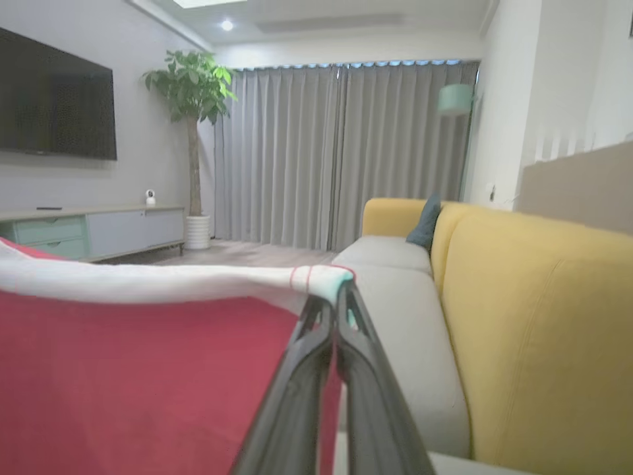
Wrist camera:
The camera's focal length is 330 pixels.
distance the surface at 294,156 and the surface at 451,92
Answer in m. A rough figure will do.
1.9 m
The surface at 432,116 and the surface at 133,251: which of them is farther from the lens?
the surface at 432,116
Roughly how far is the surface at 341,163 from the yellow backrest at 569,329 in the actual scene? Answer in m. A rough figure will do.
3.6 m
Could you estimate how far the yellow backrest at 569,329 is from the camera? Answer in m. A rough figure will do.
0.4 m
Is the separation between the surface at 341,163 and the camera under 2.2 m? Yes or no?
no
